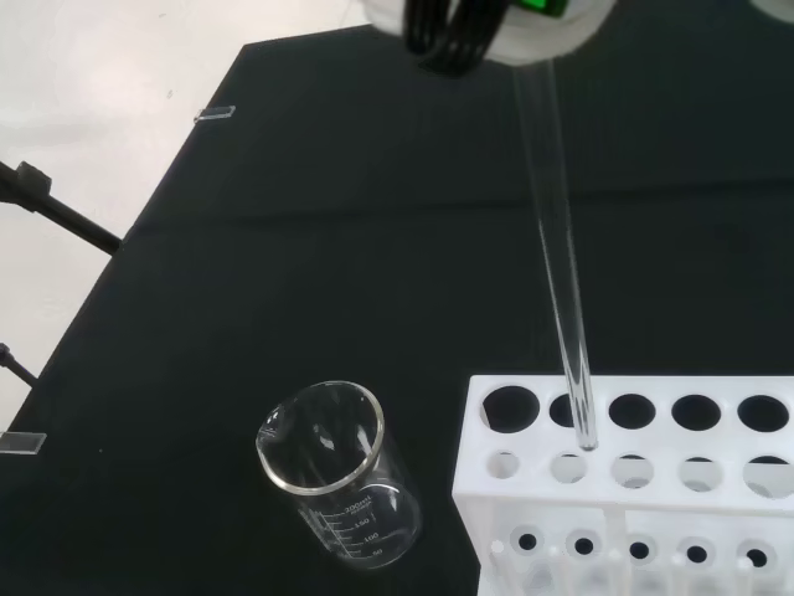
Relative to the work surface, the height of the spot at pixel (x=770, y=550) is 20 mm.
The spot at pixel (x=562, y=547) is 17 mm above the work surface.
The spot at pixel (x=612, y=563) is 25 mm above the work surface.
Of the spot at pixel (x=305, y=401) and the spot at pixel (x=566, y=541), the spot at pixel (x=566, y=541) is lower.
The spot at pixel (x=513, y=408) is 72 mm above the work surface.
